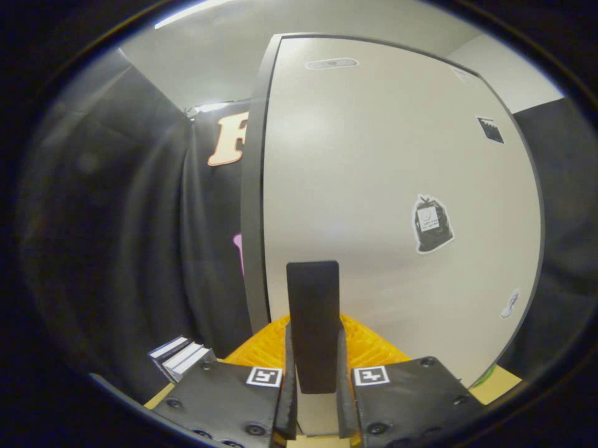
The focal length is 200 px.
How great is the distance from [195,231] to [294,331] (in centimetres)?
72.0

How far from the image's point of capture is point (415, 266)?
0.135 m

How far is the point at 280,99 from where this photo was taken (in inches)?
6.10

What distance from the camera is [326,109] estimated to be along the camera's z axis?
15.0 centimetres

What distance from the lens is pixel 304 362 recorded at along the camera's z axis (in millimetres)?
99

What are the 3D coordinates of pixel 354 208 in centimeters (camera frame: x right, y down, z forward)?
(3.9, -1.3, 14.3)

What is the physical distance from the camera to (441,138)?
13.9 cm

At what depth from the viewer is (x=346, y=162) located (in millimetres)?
145

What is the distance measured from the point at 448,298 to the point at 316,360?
0.411 ft

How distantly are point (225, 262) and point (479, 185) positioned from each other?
71.5 cm

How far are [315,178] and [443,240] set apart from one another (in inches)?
4.60

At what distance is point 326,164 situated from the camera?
0.147 m

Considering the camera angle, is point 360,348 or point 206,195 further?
point 206,195

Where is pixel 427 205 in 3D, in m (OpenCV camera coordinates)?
(0.100, -0.018, 0.137)

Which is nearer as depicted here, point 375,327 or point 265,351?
point 265,351

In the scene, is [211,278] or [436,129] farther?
[211,278]

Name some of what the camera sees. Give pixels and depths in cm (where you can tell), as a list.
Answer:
- door handle (313, 323): 10.5 cm
- black bag-shaped sticker (432, 224): 13.6 cm
- shoe cabinet door (389, 186): 14.1 cm
- pale wooden floor (498, 385)
- small black rectangular sticker (491, 129)

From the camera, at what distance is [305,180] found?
0.483 ft
